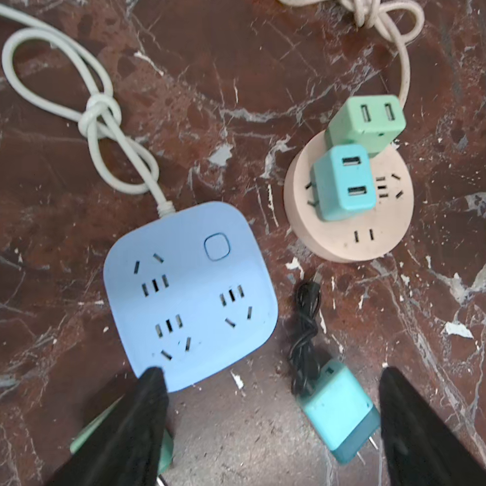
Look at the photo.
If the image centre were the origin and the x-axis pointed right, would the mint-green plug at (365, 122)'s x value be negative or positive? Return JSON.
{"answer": "positive"}
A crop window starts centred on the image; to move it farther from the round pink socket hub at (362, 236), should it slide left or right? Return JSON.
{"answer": "left"}
